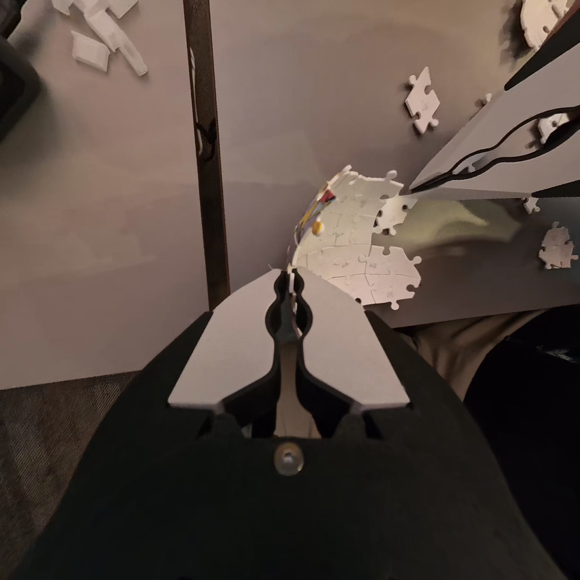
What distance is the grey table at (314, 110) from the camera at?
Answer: 16.6 cm
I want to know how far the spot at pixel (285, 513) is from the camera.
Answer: 4.2 cm
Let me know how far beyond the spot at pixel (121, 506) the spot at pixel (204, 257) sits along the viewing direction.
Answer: 13.2 cm
